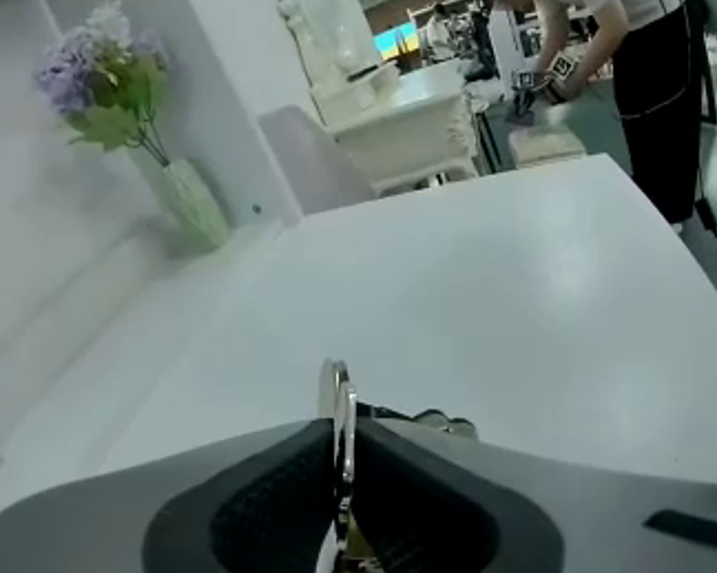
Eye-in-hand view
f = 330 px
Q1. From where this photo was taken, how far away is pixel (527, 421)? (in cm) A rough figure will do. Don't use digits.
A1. Fourteen centimetres.

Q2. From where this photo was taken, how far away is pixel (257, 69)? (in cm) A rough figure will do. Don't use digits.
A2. Seventy-seven centimetres.

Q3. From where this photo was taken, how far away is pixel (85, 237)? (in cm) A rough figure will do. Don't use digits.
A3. Thirty-eight centimetres.

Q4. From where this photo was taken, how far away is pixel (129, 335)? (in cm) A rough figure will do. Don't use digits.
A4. Thirty-five centimetres.

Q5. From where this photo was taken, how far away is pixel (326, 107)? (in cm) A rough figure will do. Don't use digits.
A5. One hundred five centimetres.

